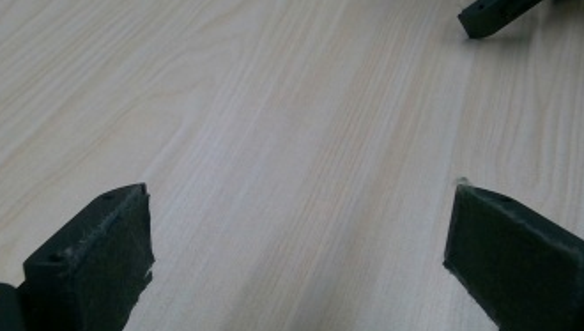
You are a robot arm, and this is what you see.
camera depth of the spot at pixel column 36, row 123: 7.0 inches
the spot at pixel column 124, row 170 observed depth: 6.6 inches
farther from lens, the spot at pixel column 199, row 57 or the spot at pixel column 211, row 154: The spot at pixel column 199, row 57
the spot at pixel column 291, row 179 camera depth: 6.8 inches
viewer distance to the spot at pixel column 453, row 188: 7.0 inches
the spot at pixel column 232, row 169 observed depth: 6.8 inches
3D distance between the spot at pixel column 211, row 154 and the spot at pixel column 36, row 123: 3.5 inches
